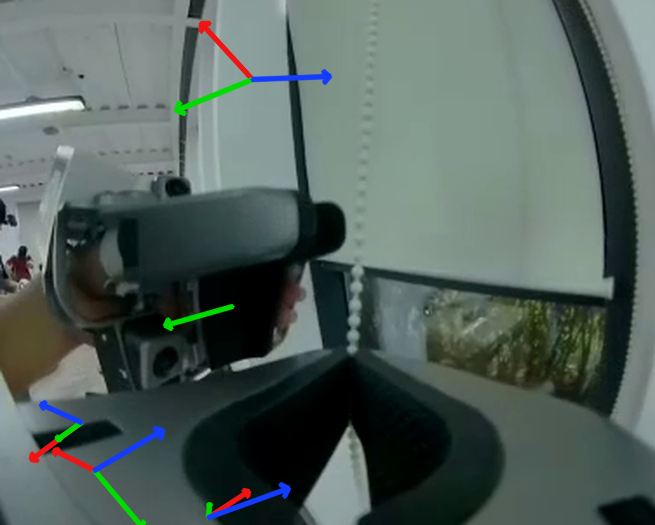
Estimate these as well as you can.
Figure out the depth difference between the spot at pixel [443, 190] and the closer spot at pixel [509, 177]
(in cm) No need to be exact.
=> 10 centimetres
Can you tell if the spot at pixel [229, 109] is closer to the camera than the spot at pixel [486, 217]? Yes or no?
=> no
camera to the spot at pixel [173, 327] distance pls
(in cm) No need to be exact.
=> 14 centimetres
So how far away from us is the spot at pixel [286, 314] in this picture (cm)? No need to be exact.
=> 15 centimetres
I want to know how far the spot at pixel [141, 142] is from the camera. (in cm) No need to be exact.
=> 371 centimetres
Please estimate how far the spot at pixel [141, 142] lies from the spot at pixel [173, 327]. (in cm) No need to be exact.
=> 511 centimetres
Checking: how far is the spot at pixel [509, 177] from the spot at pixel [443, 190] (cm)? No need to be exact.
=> 12 centimetres
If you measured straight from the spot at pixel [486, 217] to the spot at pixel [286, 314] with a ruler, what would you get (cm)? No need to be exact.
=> 34 centimetres
